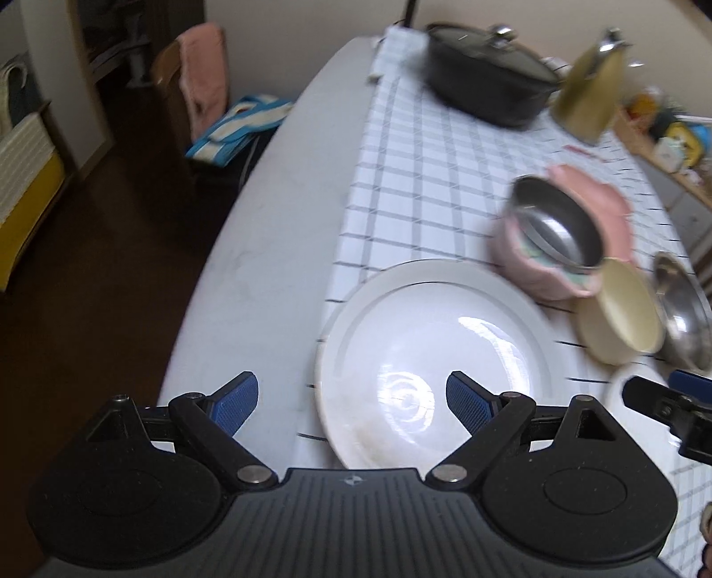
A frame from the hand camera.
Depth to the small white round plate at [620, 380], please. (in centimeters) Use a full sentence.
The z-distance from the camera to the small white round plate at [620, 380] is 26.9 centimeters.

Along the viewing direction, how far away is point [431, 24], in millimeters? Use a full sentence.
Point [431, 24] is at a depth of 450 millimeters.

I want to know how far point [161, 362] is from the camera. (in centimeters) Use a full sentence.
Looking through the camera, point [161, 362] is about 95.3 centimeters away.

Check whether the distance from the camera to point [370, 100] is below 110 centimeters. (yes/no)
Yes

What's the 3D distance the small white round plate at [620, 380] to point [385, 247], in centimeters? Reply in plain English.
Straight-line distance, the small white round plate at [620, 380] to point [385, 247]: 30.1 centimeters.

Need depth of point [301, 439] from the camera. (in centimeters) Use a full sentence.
In camera coordinates, point [301, 439] has a depth of 22.2 centimeters.

